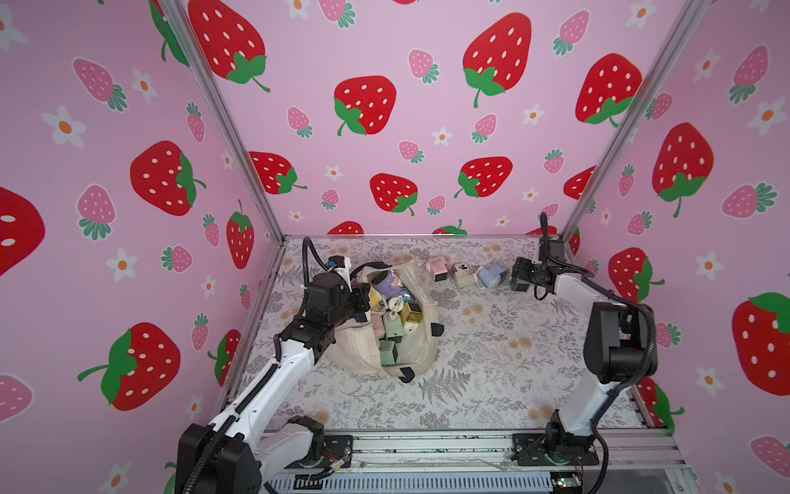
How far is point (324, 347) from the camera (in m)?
0.583
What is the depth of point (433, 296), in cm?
105.8
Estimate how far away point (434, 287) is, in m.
1.082
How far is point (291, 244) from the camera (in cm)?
121.9
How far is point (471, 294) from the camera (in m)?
1.061
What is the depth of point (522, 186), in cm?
110.0
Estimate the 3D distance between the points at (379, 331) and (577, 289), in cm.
52.3
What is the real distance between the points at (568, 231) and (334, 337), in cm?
106.3
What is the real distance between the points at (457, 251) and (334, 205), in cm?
51.3
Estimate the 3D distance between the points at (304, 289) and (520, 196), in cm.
88.0
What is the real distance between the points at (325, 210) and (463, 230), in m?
0.565
